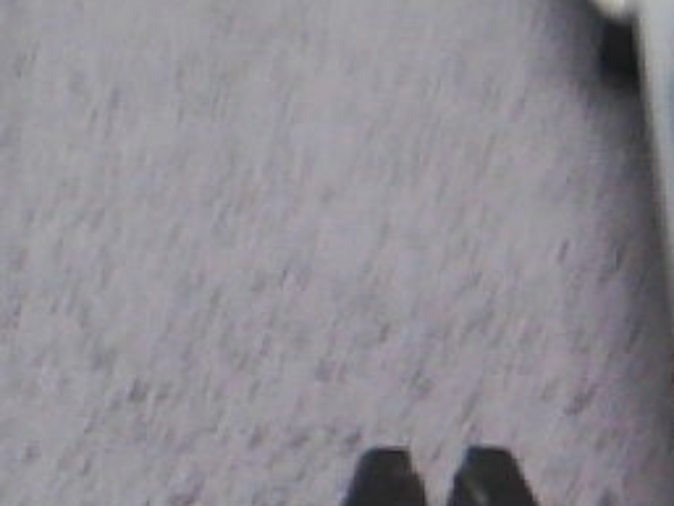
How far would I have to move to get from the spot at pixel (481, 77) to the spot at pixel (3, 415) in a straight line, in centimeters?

16.6cm

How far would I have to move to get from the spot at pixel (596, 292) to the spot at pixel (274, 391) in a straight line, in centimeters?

7.3cm

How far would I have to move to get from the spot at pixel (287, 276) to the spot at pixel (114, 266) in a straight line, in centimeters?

3.3cm

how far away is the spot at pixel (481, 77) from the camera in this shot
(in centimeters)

33.6cm

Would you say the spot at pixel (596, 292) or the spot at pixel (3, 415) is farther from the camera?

the spot at pixel (596, 292)

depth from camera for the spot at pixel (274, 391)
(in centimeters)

22.8cm

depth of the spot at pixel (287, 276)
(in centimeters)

25.5cm

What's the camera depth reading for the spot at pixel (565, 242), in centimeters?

27.5cm

